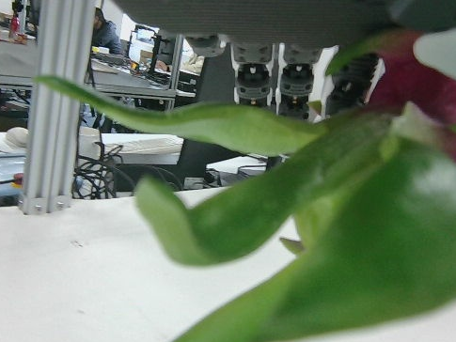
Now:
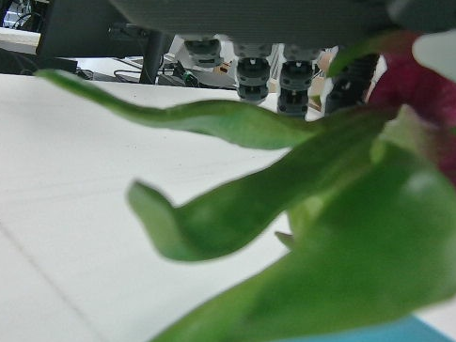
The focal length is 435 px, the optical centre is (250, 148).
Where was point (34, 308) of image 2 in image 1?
out of view
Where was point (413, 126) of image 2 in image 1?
moved
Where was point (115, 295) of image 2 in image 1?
out of view
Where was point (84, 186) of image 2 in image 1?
hidden
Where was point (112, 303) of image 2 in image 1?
out of view
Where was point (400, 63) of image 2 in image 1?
on the gripper
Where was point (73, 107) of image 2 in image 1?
hidden
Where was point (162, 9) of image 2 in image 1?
on the gripper
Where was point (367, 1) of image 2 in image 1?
on the gripper
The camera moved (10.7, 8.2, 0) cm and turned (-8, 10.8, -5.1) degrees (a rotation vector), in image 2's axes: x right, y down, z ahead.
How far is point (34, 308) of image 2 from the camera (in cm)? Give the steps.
Match in image 1: out of view, so can't triangulate
Estimated depth ~ 32.6 cm
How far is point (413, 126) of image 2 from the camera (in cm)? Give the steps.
Match in image 1: it moved, so can't triangulate
Estimated depth ~ 11.8 cm
